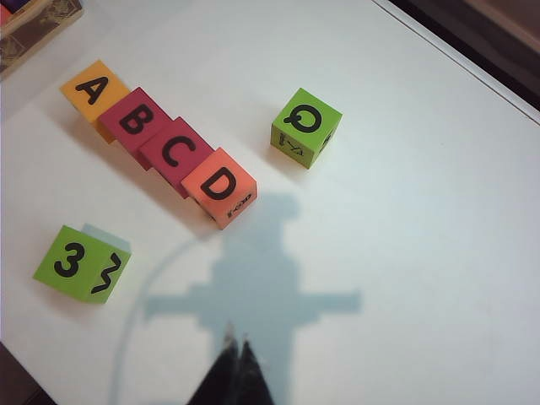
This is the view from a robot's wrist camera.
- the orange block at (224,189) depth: 354 mm.
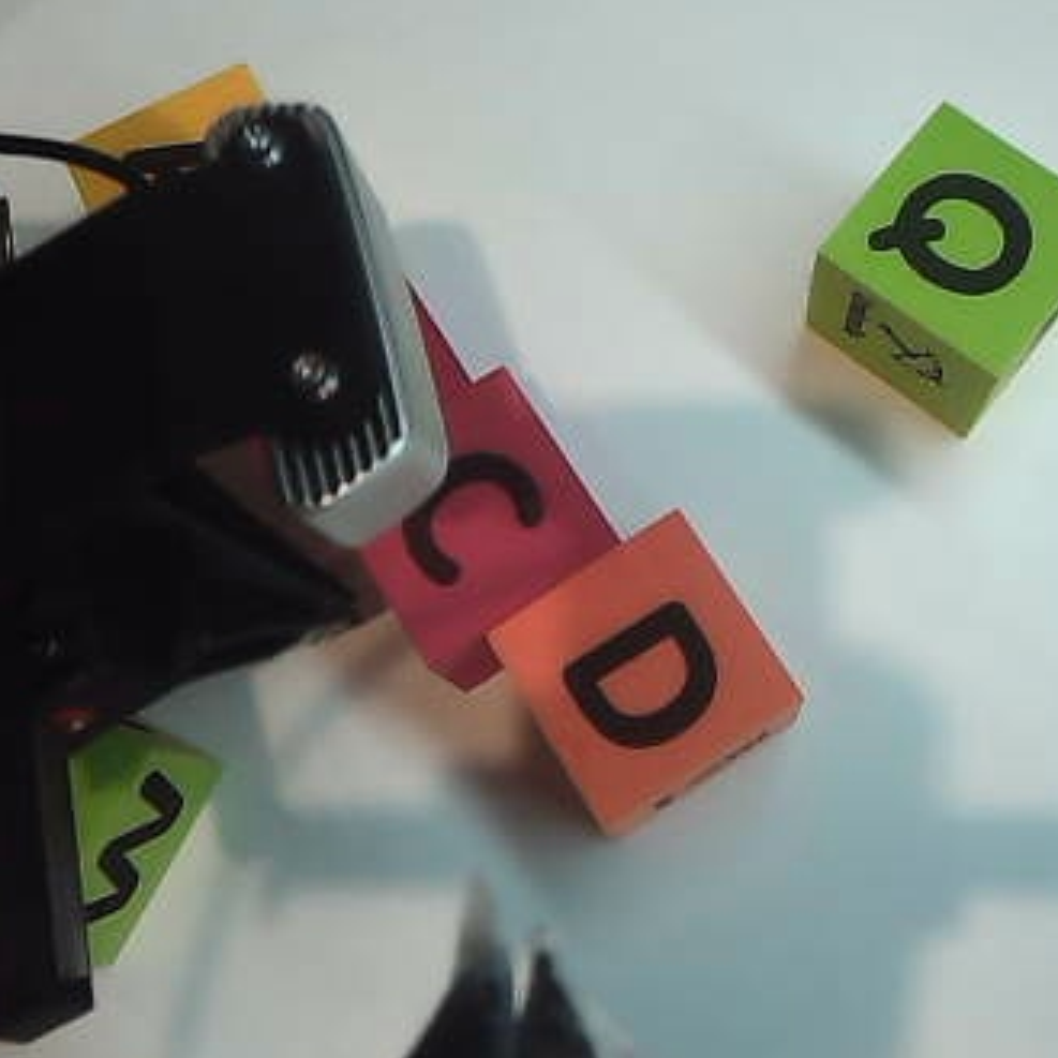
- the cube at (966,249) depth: 340 mm.
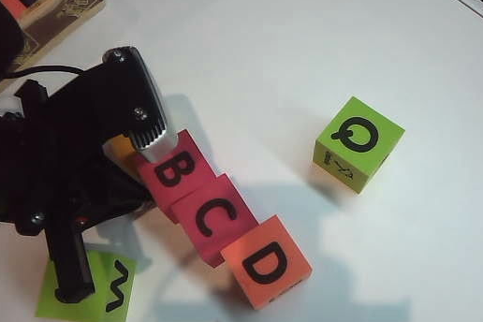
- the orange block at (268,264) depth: 314 mm.
